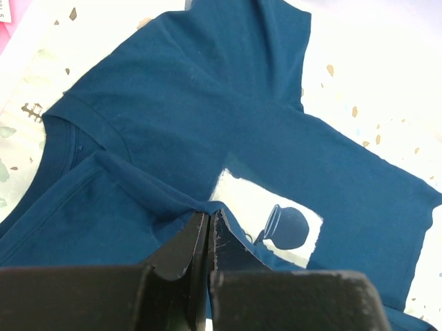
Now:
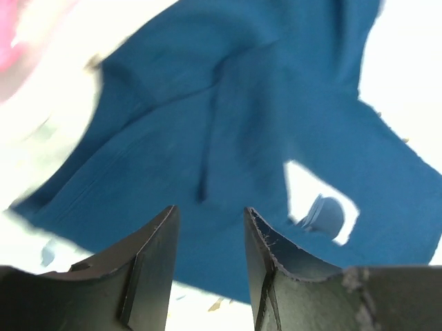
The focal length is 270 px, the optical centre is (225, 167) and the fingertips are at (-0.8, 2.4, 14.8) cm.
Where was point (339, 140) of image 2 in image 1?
[289, 153]
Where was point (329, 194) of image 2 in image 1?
[287, 204]
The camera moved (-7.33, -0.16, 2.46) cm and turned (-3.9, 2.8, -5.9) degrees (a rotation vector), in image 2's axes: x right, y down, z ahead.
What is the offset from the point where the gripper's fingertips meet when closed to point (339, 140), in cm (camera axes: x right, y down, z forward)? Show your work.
In image 1: (289, 153)
Lens distortion: small
Without the rotation = (289, 153) rotated by (3.9, -2.8, 5.9) degrees = (278, 141)
Shift in x = 278 − 339 = -61 px
Pixels from centre = 278 − 225 = 53 px
Depth = (focal length × move right − pixels from centre × move ahead) / shift = (270 × (-7.33) − 53 × 2.46) / (-61) = (-1979.1 − 130.38) / (-61) = -2109.48 / (-61) = 34.6 cm
Right of the camera = (x − centre x) × depth / focal length = (339 − 225) × 34.6 / 270 = 14.6 cm
Down from the camera = (y − centre y) × depth / focal length = (140 − 167) × 34.6 / 270 = -3.5 cm
Offset = (right, down, depth) − fingertips = (14.6, -3.5, 34.6) − (-0.8, 2.4, 14.8) = (15.4, -5.9, 19.8) cm
Between the fingers? no
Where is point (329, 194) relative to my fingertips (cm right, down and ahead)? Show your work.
In image 1: (287, 204)
Lens distortion: small
Without the rotation = (287, 204) rotated by (3.9, -2.8, 5.9) degrees = (270, 191)
Shift in x = 270 − 329 = -59 px
Pixels from centre = 270 − 225 = 45 px
Depth = (focal length × move right − pixels from centre × move ahead) / shift = (270 × (-7.33) − 45 × 2.46) / (-59) = (-1979.1 − 110.7) / (-59) = -2089.8 / (-59) = 35.4 cm
Right of the camera ≈ 13.8 cm
Down from the camera ≈ 3.5 cm
Offset = (right, down, depth) − fingertips = (13.8, 3.5, 35.4) − (-0.8, 2.4, 14.8) = (14.6, 1.1, 20.6) cm
Between the fingers? no
